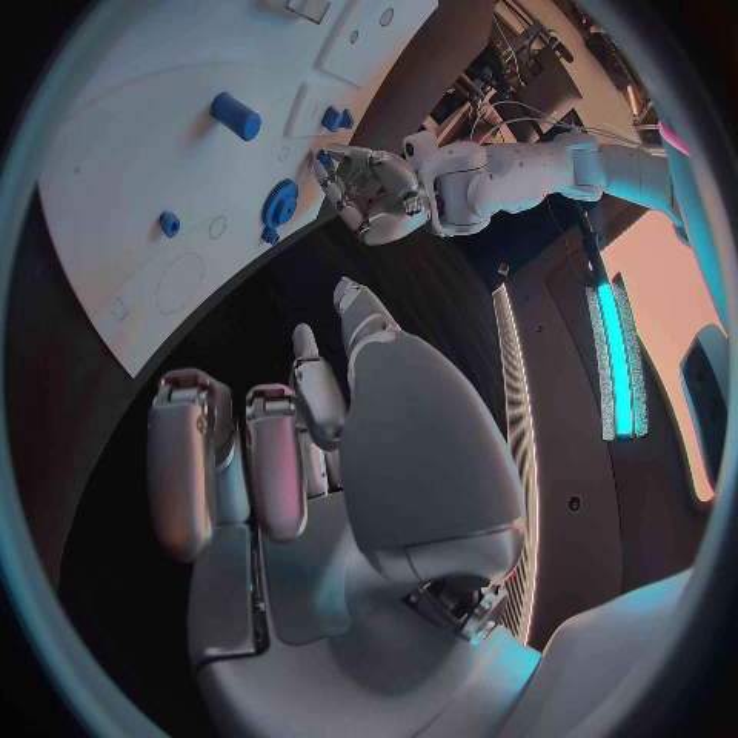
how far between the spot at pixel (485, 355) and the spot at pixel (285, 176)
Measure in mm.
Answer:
2094 mm.
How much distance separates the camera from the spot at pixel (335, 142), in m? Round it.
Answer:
0.25 m.
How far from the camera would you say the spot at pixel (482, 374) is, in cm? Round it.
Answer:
166 cm.
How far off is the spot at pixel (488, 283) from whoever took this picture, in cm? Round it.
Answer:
270 cm.
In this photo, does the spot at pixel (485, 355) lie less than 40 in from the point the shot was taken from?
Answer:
No.
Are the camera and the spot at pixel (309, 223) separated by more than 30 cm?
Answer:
Yes.
